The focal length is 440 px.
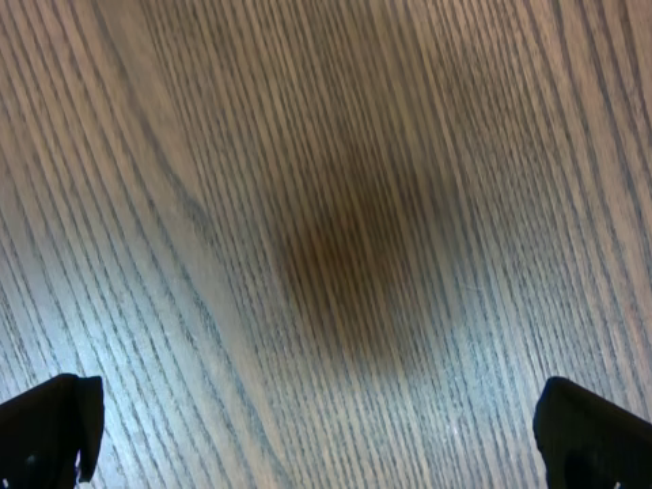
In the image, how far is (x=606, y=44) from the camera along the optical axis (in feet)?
0.495

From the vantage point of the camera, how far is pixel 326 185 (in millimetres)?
154

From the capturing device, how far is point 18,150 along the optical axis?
0.501 feet

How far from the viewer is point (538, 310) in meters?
0.158

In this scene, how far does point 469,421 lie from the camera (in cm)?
16.1

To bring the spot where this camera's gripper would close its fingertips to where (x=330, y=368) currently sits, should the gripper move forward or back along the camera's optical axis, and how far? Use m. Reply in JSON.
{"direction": "forward", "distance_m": 0.064}

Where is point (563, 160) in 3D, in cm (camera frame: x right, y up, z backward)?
(8.0, 2.8, -15.4)

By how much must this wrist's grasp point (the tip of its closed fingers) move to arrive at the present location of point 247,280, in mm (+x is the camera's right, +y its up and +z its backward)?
(-22, 21, -62)

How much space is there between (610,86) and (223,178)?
135 mm

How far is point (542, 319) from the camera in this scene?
158mm

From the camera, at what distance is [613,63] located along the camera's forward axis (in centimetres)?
15.2

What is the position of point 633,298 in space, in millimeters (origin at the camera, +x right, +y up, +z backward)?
(107, -19, -158)

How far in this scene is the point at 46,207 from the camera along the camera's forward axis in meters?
0.154

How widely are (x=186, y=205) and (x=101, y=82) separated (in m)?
0.053

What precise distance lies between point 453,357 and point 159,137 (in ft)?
0.426

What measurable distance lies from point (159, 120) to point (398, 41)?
87 millimetres

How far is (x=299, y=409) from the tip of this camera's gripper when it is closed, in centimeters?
7.1

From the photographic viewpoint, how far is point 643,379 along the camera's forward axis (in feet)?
0.524

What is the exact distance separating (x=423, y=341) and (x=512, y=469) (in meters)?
0.058

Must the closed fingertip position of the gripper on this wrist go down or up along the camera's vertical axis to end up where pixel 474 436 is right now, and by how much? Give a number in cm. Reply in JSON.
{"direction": "down", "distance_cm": 3.6}

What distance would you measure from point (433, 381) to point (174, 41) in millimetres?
150

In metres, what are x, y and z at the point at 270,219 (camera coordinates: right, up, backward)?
(-0.020, 0.009, -0.155)
